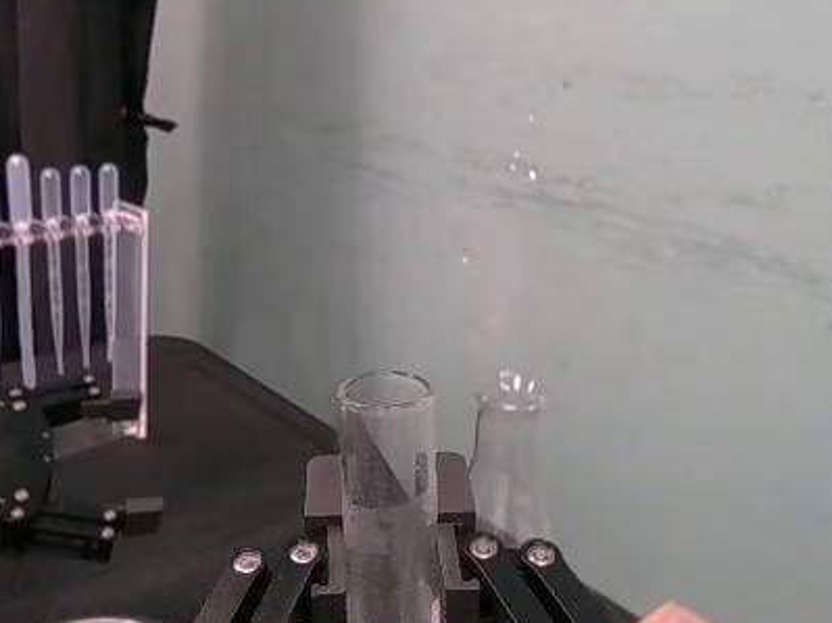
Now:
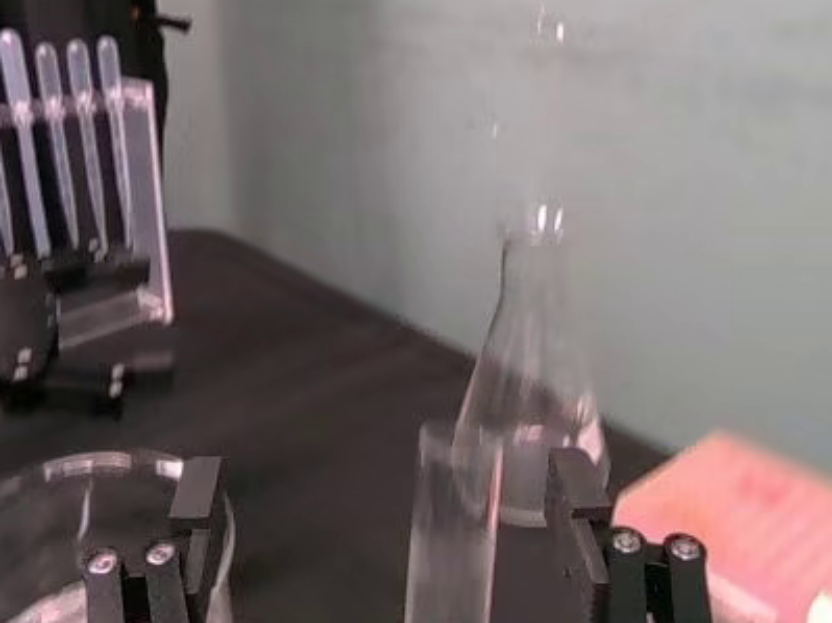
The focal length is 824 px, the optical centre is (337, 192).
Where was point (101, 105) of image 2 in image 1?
[97, 226]
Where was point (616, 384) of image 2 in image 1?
[569, 519]
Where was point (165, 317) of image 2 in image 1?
[139, 433]
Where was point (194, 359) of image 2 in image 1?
[169, 484]
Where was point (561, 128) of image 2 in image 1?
[528, 265]
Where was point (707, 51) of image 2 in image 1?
[668, 210]
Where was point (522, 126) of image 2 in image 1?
[491, 259]
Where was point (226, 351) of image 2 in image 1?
[198, 476]
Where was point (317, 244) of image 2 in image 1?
[282, 351]
